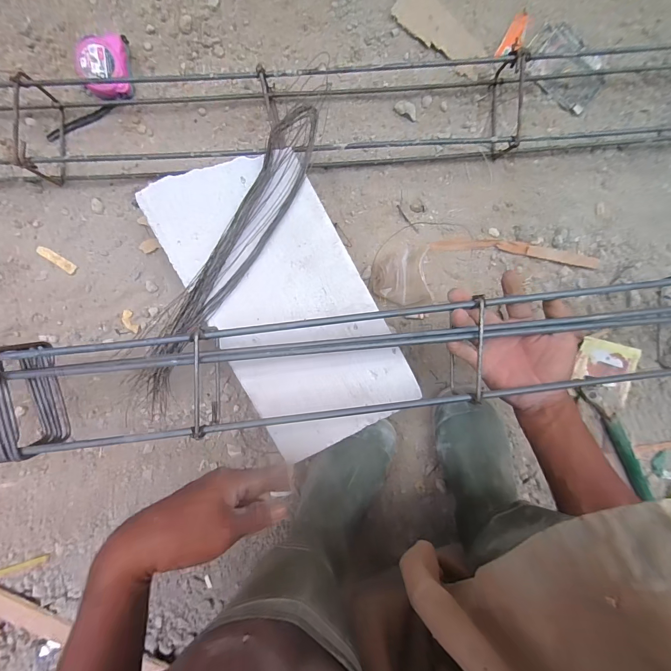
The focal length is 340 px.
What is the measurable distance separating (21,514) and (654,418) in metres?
1.001

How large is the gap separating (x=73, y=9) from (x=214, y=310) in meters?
0.455

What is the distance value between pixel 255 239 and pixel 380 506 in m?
0.437

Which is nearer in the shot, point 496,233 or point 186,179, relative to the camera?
point 186,179

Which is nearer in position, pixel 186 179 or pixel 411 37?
pixel 186 179

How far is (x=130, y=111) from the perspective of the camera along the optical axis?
0.477 metres

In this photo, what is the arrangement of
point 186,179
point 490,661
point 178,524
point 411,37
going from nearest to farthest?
point 490,661
point 178,524
point 186,179
point 411,37

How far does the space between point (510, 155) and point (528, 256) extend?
0.496 ft

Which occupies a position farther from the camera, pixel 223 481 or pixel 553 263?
pixel 553 263

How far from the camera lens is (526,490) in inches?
21.22

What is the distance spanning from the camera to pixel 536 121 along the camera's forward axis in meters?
0.495

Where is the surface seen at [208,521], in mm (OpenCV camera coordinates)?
(-106, 155, 285)

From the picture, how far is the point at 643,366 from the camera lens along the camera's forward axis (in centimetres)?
53.4

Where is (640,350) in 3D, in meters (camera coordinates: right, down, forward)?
(0.477, 0.023, 0.532)

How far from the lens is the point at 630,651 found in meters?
0.133

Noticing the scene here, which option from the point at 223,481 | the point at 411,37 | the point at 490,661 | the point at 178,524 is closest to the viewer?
the point at 490,661

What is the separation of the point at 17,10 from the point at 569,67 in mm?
757

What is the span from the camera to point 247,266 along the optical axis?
42.3cm

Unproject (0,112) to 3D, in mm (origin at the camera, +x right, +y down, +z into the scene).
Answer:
(-463, -307, 469)

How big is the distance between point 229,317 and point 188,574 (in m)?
0.425

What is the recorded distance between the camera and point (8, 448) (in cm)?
34.3

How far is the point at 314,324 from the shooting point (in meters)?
0.428

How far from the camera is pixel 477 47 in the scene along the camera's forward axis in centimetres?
47.5
